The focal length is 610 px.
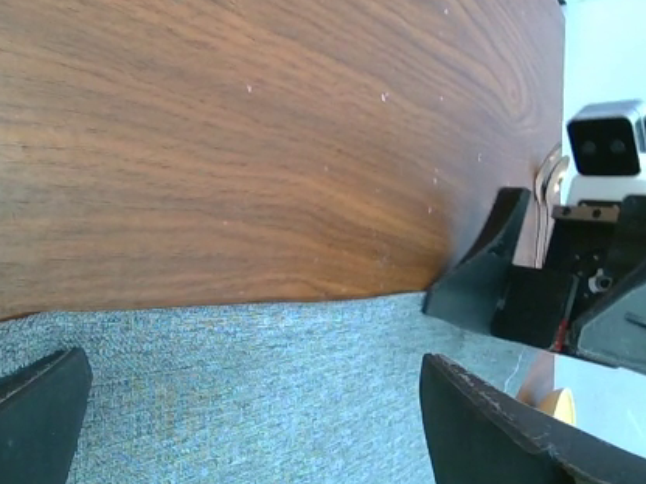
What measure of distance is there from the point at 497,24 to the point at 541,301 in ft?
0.766

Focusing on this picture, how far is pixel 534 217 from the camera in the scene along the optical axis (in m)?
0.610

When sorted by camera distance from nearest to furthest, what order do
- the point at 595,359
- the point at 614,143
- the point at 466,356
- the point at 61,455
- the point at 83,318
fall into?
the point at 61,455
the point at 83,318
the point at 595,359
the point at 614,143
the point at 466,356

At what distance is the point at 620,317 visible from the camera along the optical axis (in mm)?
292

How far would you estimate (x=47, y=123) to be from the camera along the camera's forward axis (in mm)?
142

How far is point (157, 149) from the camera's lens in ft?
0.569

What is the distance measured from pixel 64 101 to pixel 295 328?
0.123 m

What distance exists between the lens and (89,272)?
0.499ft

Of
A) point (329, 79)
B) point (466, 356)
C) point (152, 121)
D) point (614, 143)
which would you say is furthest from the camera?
point (466, 356)

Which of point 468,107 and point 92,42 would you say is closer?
point 92,42

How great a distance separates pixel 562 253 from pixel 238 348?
26.8 centimetres

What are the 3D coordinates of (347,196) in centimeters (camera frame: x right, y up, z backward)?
(1.0, 2.0, -27.3)

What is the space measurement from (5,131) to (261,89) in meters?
0.103

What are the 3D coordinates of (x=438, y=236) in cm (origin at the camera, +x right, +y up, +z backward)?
(7.0, 0.3, -37.5)

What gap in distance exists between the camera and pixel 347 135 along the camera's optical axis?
0.273 m

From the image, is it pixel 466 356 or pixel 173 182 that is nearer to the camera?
pixel 173 182

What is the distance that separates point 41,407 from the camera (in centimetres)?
11.5

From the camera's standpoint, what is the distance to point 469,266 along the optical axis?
14.54 inches

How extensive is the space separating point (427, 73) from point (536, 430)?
11.55 inches

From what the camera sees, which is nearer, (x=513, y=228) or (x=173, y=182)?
(x=173, y=182)

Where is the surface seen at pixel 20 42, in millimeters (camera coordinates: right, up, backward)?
(-70, 46, -136)

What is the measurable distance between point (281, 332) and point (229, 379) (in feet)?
0.110

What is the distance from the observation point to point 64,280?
146mm
